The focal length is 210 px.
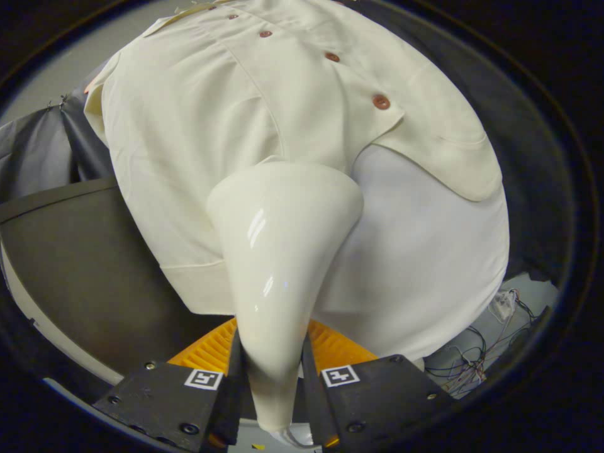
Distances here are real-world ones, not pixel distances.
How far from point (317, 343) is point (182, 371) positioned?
74 mm

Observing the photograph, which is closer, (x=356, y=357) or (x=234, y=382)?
(x=234, y=382)

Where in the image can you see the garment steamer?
(276,251)

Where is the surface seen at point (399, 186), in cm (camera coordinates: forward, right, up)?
(14.4, 7.6, 3.5)

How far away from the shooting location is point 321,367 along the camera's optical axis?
0.073 metres

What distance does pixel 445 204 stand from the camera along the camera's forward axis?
143 millimetres

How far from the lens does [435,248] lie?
153mm

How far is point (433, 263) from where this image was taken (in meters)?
0.156

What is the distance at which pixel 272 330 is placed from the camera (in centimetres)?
9.4

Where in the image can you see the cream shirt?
(194,145)

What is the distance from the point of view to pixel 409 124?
4.92 inches

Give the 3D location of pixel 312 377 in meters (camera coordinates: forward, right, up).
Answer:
(0.064, 0.007, -0.073)

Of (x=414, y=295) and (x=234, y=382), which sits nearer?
(x=234, y=382)

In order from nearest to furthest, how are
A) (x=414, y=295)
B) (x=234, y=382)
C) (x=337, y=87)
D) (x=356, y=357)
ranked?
(x=234, y=382)
(x=356, y=357)
(x=337, y=87)
(x=414, y=295)

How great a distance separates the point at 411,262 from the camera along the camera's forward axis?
157 mm

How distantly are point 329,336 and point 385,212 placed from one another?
10.8 centimetres

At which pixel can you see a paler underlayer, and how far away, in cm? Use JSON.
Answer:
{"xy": [421, 251], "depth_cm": 15.5}

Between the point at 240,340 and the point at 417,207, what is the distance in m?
0.166

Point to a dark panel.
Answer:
[75,264]

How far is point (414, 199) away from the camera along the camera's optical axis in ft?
0.479

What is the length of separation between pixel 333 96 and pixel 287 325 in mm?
167
